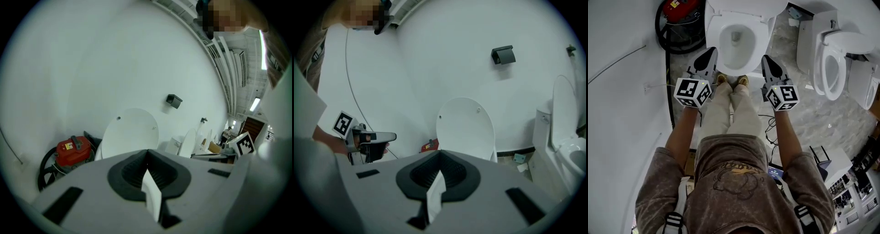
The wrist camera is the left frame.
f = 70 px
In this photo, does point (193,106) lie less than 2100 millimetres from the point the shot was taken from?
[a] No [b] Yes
[b]
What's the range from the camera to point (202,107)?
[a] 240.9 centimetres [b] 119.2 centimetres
[b]
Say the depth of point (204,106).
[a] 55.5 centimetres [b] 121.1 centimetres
[b]
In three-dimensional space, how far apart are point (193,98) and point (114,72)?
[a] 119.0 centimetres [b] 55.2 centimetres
[a]
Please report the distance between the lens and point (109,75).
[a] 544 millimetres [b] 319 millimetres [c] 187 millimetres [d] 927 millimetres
[a]
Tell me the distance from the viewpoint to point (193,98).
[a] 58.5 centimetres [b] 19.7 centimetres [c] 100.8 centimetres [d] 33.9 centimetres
[c]
